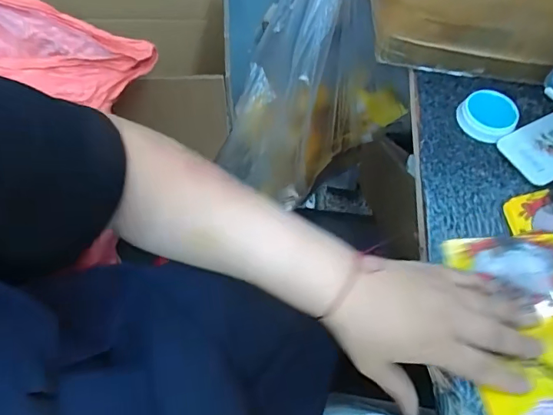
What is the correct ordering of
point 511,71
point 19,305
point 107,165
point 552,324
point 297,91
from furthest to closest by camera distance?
1. point 297,91
2. point 511,71
3. point 552,324
4. point 107,165
5. point 19,305

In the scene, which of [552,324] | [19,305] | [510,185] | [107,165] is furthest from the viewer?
[510,185]

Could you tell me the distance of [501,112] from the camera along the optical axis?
480 millimetres

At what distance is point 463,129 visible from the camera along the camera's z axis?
1.599ft

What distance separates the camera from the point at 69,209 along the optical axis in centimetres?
31.1

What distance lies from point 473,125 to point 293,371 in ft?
1.083

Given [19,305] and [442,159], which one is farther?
[442,159]

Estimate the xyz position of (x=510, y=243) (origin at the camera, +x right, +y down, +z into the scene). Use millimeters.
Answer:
(218, 33, 418)

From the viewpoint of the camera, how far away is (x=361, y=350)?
36.1 centimetres

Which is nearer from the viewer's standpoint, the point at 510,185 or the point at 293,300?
the point at 293,300

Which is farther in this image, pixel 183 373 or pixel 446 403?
pixel 183 373

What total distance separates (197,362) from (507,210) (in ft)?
1.150

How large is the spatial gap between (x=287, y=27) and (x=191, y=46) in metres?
0.457

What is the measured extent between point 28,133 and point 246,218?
16.4cm

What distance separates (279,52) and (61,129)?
43.7 centimetres

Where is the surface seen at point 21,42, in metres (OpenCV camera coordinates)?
(-0.303, -0.195, 0.532)

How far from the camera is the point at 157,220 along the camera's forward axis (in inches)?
13.77

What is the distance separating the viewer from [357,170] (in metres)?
1.155

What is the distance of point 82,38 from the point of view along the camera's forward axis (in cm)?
51.6

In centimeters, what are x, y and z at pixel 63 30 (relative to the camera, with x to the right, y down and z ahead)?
(-24.5, -20.3, 51.5)

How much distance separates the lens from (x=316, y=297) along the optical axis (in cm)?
34.9

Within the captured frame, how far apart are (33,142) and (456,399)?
1.219ft

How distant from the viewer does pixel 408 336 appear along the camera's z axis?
35.0 cm
